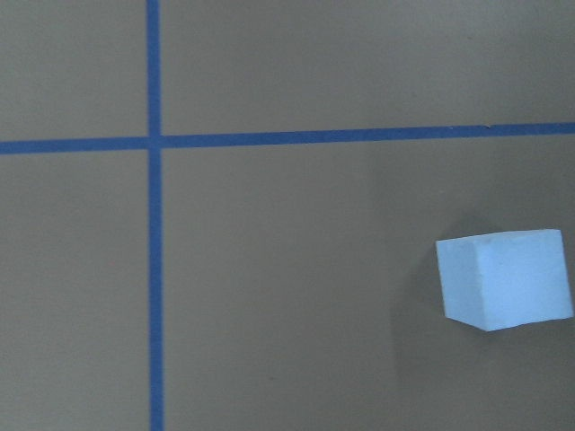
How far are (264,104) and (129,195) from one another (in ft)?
0.410

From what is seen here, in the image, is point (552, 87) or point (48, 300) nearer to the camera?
point (48, 300)

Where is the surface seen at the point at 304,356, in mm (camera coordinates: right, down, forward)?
(13, 106, 320)

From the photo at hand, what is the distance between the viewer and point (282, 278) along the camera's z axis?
0.322m

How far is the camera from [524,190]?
34.5 cm

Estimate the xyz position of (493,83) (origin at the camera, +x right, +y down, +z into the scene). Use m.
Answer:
(0.173, -0.113, 0.349)

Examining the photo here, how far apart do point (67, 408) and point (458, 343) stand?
300 mm

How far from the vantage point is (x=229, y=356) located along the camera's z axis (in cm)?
31.5

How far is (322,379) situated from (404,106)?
0.744 ft

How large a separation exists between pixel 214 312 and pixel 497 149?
10.39 inches

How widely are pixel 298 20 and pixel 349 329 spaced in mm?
250

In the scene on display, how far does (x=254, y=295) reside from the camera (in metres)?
0.319

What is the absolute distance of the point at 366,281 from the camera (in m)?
0.328

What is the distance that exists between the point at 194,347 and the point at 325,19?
0.279 m

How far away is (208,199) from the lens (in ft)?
1.051

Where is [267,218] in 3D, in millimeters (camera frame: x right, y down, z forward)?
(-16, 1, 324)

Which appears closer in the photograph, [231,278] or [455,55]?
[231,278]

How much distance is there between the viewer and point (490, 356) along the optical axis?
0.334 metres

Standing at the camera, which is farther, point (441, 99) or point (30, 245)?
point (441, 99)

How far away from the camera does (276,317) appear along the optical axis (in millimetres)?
320

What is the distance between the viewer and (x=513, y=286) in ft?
0.918
